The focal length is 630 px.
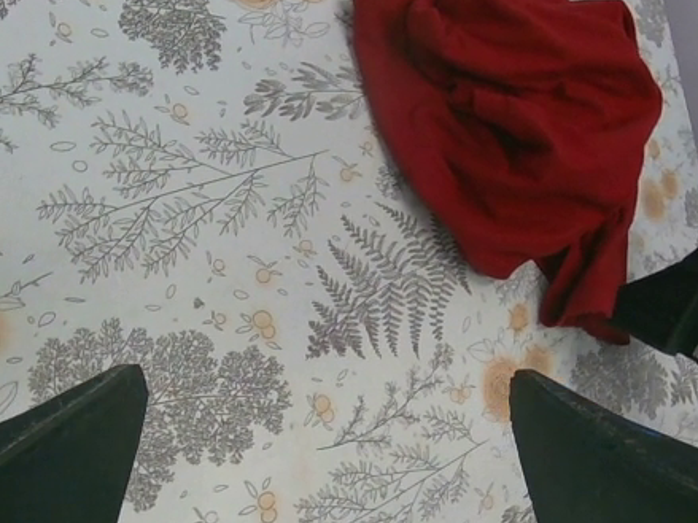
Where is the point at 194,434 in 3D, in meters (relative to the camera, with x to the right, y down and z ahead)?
(-0.077, 0.086, 0.302)

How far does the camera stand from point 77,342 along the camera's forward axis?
278 mm

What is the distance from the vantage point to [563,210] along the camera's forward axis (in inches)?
16.13

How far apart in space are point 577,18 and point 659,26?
29.3cm

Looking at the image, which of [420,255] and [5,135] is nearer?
[5,135]

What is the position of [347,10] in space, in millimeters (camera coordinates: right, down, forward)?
(-1, -160, 410)

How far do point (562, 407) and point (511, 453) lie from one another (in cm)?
34.0

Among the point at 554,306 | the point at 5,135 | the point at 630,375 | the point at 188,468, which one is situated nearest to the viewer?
the point at 5,135

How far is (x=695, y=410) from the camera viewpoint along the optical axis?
0.589 m

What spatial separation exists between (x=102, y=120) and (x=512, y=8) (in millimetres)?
258

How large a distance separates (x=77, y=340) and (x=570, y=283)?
1.137ft

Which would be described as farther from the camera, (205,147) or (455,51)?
(455,51)

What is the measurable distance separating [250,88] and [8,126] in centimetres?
13.0

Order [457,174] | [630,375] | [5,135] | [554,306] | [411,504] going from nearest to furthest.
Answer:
1. [5,135]
2. [411,504]
3. [457,174]
4. [554,306]
5. [630,375]

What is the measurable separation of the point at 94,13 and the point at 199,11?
58 mm

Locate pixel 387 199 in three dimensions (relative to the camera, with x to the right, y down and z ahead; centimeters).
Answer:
(2.4, -3.9, 40.2)

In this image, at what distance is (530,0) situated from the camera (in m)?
0.417

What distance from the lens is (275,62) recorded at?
37.0 centimetres

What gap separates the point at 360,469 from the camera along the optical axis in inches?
14.00

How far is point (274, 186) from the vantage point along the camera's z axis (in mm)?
354

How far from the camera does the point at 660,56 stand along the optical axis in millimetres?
655

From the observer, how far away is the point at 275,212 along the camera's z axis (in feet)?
1.155

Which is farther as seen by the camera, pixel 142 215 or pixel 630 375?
pixel 630 375
